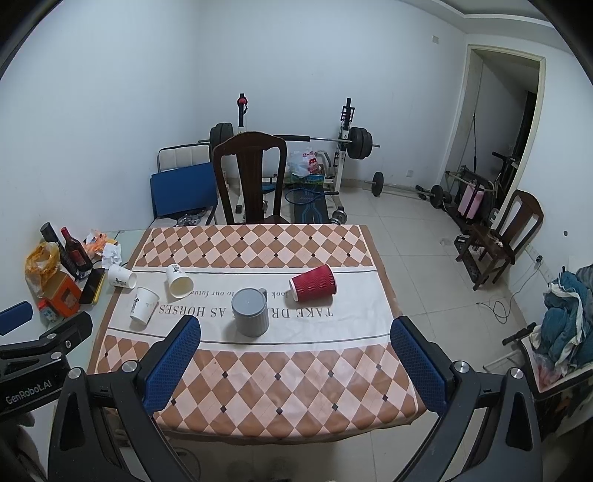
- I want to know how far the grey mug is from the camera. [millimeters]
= 471
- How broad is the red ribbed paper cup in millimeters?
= 81
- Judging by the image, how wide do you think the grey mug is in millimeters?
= 75
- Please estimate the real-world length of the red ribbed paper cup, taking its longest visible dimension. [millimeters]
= 114
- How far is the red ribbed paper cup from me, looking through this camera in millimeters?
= 577
